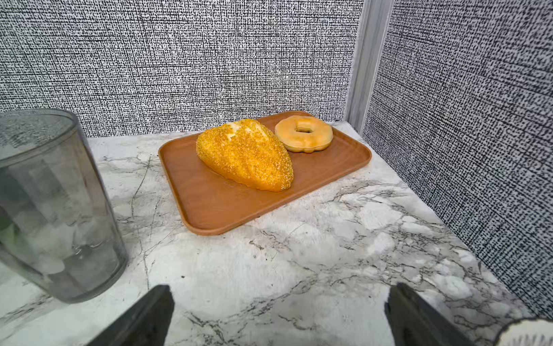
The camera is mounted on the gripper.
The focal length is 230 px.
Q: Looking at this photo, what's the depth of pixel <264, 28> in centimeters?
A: 37.9
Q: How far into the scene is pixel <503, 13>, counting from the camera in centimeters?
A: 24.5
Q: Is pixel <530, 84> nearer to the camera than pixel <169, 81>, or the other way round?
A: pixel <530, 84>
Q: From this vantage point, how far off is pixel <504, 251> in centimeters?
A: 26.1
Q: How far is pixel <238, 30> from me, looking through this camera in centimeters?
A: 37.5
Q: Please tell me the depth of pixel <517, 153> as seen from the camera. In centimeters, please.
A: 24.3
